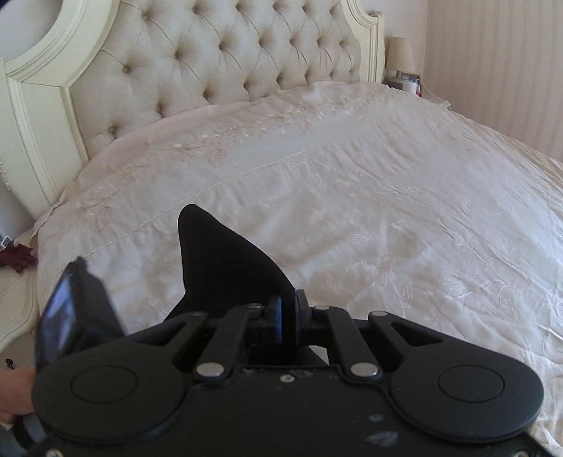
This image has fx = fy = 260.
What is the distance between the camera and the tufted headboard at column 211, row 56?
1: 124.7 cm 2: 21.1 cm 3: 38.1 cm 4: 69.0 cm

4

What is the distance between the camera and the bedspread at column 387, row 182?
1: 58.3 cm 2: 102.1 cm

1

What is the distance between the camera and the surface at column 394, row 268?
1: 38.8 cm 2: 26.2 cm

1

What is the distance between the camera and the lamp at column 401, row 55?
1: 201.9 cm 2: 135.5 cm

2

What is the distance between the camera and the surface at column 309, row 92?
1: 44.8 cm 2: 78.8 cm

2

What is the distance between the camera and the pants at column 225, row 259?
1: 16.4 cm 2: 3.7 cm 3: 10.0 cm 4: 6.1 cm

1

